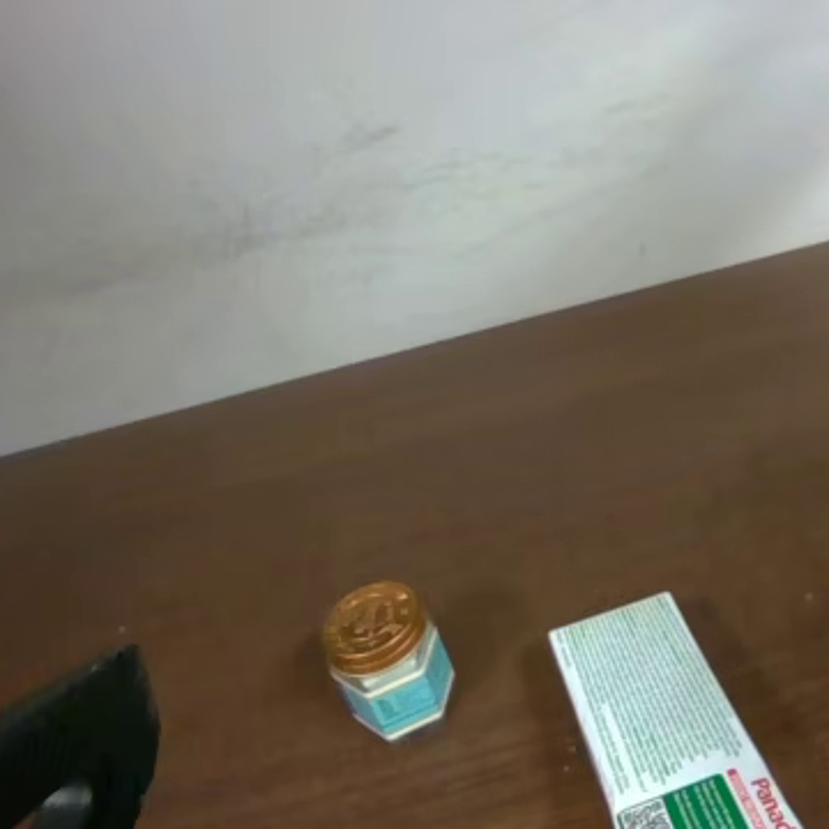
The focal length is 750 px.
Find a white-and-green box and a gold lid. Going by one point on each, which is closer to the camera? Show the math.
White-and-green box: at (671, 738), depth ≈ 23.5 cm
Gold lid: at (388, 657), depth ≈ 27.5 cm
Compare the depths: 23.5 < 27.5
Answer: white-and-green box
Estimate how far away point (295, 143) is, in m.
0.537
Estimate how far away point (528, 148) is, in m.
0.555
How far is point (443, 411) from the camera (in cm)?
52.6
